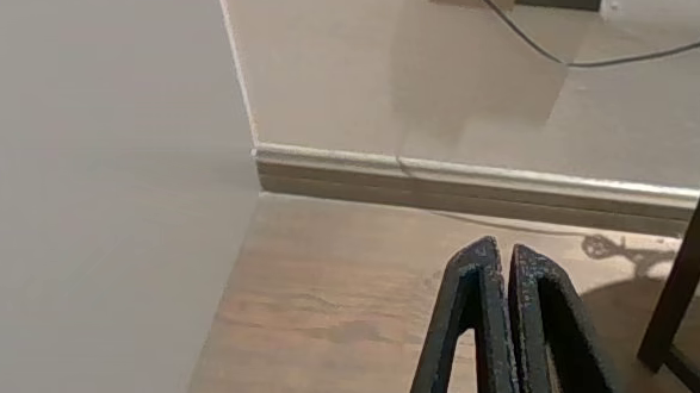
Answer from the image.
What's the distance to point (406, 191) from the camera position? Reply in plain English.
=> That's 94.3 cm.
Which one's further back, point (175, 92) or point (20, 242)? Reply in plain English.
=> Point (175, 92) is the farther one.
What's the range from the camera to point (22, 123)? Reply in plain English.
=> Estimated at 54.1 cm.
